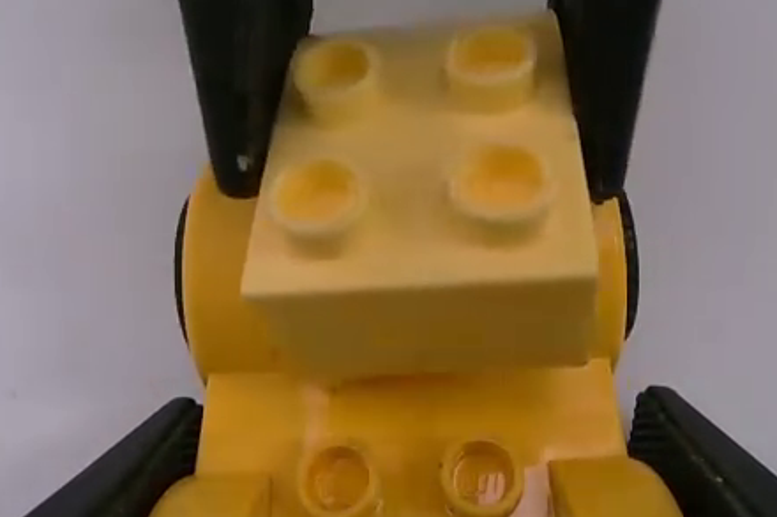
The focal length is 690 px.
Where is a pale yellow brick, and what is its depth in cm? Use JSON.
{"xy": [428, 187], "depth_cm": 6.7}
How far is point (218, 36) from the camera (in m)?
0.066
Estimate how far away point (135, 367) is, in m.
0.108
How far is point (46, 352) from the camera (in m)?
0.109
